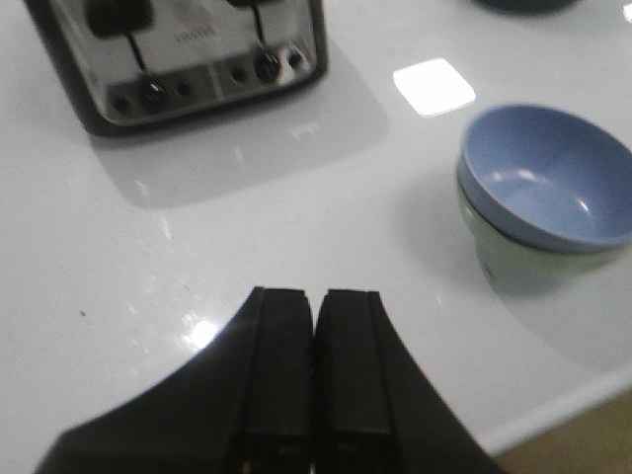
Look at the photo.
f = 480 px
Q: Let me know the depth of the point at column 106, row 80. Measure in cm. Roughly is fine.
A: around 44 cm
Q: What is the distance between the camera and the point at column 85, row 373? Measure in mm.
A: around 337 mm
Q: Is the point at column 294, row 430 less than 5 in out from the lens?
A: yes
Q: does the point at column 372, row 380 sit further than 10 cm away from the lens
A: no
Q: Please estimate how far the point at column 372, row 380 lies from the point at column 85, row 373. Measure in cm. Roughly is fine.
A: around 32 cm
